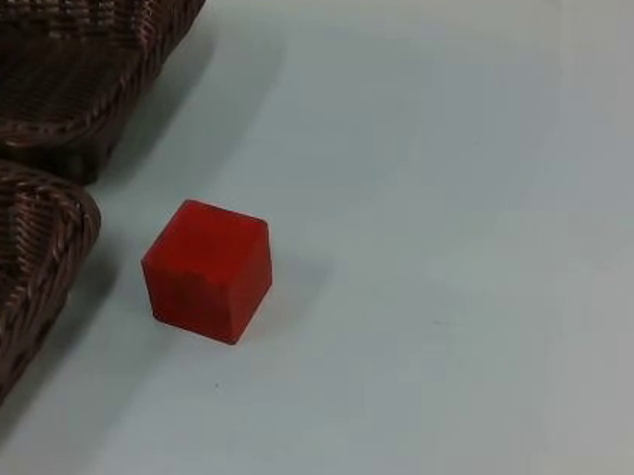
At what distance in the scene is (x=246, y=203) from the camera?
56.0 centimetres

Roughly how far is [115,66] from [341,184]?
18.0cm

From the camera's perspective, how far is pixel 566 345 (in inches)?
18.99

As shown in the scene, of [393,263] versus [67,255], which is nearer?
[67,255]

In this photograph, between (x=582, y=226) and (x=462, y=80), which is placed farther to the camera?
(x=462, y=80)

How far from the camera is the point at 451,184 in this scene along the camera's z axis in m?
0.57

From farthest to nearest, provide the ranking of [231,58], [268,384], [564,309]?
[231,58], [564,309], [268,384]

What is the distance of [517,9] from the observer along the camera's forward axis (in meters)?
0.69

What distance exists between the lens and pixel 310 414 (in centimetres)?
45.4

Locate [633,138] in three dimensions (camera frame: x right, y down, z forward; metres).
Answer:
(0.194, -0.060, 0.595)

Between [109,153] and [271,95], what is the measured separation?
123 millimetres

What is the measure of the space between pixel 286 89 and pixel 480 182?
152 mm

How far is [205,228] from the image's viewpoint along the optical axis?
47.7 cm

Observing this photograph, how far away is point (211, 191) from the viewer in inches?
22.35

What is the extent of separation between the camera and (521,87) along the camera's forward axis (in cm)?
63.2

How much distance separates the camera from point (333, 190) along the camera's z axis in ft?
1.86

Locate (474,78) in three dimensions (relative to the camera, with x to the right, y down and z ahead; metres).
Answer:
(0.104, -0.105, 0.639)

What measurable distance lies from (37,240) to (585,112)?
351 millimetres

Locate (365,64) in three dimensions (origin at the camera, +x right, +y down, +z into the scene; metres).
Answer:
(0.033, -0.118, 0.652)

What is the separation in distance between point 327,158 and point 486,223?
109 mm

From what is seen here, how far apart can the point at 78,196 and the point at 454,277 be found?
0.21m

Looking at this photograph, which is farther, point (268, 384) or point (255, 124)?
point (255, 124)

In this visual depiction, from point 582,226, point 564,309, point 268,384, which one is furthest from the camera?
point 582,226
